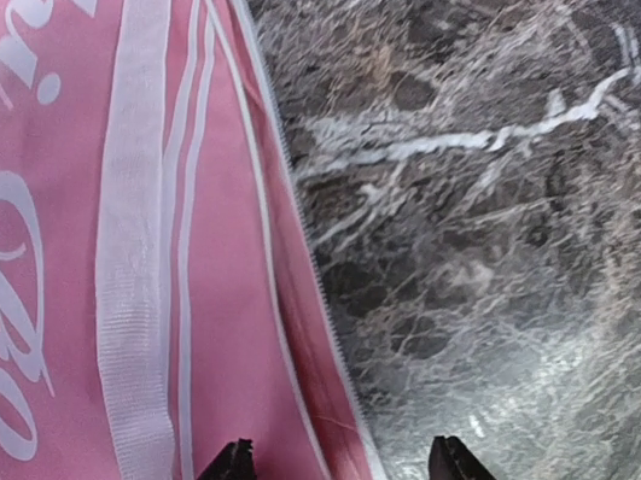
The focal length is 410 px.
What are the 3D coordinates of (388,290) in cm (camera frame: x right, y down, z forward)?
(2.2, 1.6, 13.1)

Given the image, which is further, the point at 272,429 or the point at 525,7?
the point at 525,7

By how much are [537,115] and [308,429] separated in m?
0.137

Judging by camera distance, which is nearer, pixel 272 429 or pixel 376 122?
pixel 272 429

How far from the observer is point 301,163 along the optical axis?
13.4cm

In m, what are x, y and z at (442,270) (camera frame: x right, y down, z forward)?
(0.040, 0.010, 0.132)

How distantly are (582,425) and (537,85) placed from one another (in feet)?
0.442

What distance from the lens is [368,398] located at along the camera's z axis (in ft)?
0.421

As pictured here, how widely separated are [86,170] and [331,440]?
115 mm

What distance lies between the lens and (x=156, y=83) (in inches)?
4.87

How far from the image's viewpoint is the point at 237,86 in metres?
0.128

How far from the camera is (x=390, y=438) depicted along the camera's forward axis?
0.418 ft

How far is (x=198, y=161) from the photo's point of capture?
0.400 ft

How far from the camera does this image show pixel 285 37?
0.451 ft

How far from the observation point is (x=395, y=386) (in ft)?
0.423

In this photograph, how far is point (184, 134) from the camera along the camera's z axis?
0.123 meters

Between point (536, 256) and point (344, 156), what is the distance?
0.076 m

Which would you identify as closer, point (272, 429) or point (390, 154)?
point (272, 429)

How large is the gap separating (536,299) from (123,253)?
0.451 ft

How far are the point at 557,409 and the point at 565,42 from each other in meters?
0.148

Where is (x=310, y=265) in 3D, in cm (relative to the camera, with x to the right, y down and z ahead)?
(-0.3, 0.8, 12.6)
